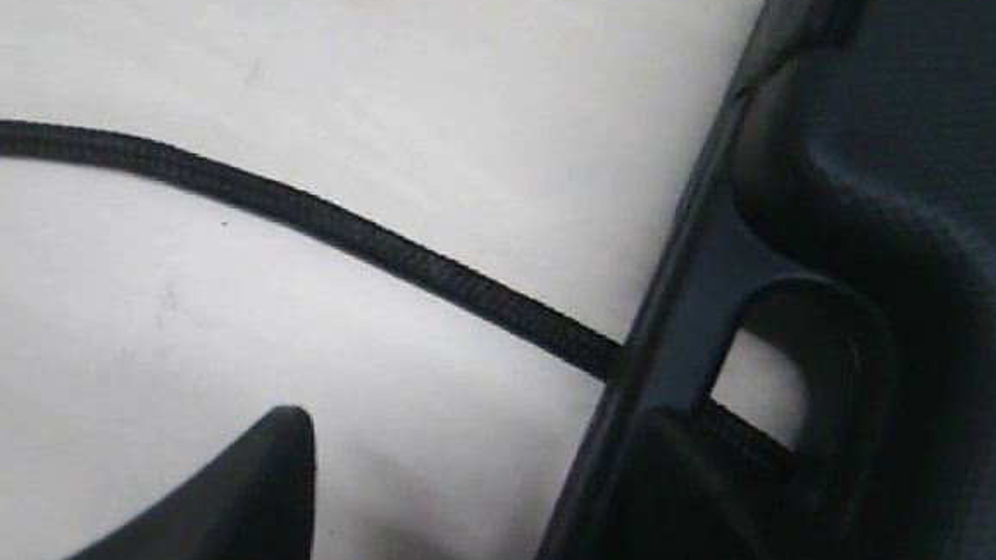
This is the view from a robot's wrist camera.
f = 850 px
[request] I'm trying to aim at the handle @ (x=662, y=340) — tell me the sideways and up/down shift.
Options: 32 mm left and 16 mm up | 32 mm right and 16 mm up
[reply] 32 mm right and 16 mm up
[request] Distance the end effector must still advance to draw level with the handle @ (x=662, y=340)?
Options: 21 mm | 42 mm
[reply] 21 mm
